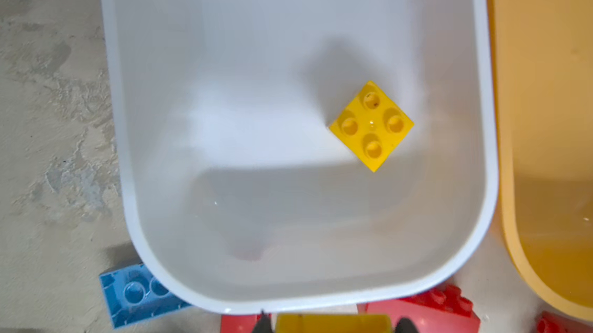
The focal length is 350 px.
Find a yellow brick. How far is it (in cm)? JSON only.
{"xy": [371, 126], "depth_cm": 17.9}
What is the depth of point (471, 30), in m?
0.16
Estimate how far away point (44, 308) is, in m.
0.21
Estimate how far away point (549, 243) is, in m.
0.21
